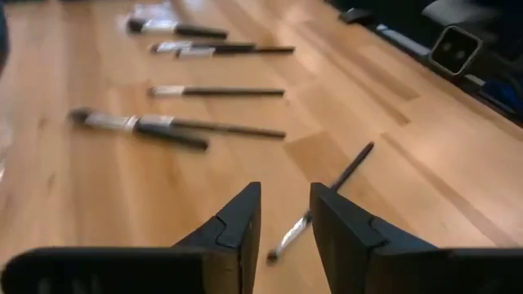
To reach the slim dark-handled makeup brush @ x=84, y=115, the hand has to go left.
The distance between the lens and the slim dark-handled makeup brush @ x=84, y=115 is 9 inches.
